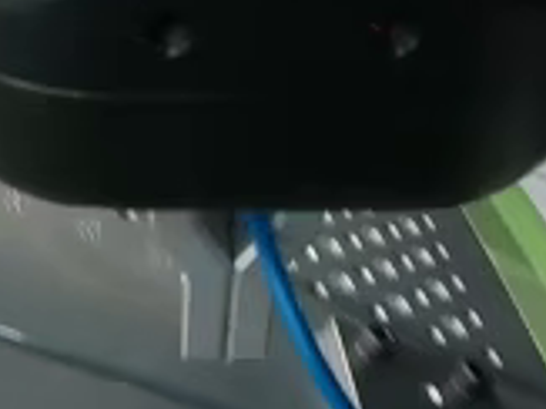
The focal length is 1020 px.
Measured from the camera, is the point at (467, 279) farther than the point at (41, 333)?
yes
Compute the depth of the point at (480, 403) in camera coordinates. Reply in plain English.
From where the picture was taken, the point at (480, 403) is about 276 millimeters away.
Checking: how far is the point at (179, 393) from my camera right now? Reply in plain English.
From where the picture was taken, the point at (179, 393) is about 216 millimeters away.
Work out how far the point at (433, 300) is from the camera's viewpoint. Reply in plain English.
The camera is separated from the point at (433, 300) by 326 millimeters.
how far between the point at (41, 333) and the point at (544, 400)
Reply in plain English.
The segment joining the point at (41, 333) and the point at (544, 400) has a length of 162 millimeters.
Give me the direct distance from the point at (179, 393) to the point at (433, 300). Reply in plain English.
The point at (433, 300) lies at a distance from the point at (179, 393) of about 130 millimeters.
